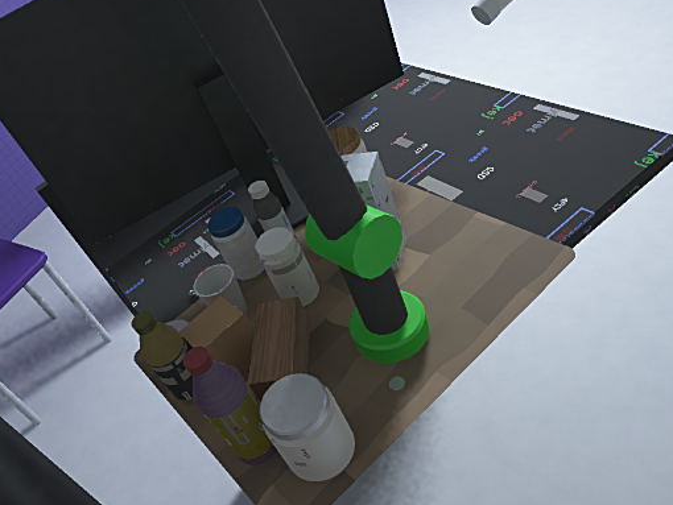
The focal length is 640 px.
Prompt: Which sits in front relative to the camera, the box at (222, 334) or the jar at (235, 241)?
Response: the box

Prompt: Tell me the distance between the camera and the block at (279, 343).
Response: 0.840 m

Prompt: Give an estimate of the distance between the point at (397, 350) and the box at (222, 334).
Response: 0.228 m

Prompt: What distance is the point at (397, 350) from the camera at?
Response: 0.812 m

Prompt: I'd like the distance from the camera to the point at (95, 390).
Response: 2.191 m

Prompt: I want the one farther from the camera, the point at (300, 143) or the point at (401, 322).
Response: the point at (401, 322)

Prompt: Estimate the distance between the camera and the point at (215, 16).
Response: 0.512 m

